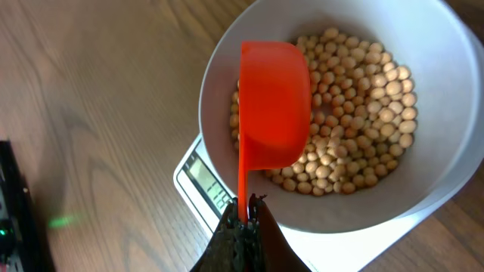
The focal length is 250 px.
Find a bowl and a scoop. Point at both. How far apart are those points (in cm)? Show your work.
Bowl: at (419, 29), depth ≈ 11.1 cm
Scoop: at (274, 91), depth ≈ 9.8 cm
Offset in the image plane ≈ 7.4 cm
Depth offset = 11.1 − 9.8 = 1.3 cm
Total distance = √(offset in the image plane² + depth offset²) = √(7.4² + 1.3²) = 7.5 cm
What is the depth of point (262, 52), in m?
0.103
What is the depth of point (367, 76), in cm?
13.4
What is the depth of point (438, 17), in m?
0.099
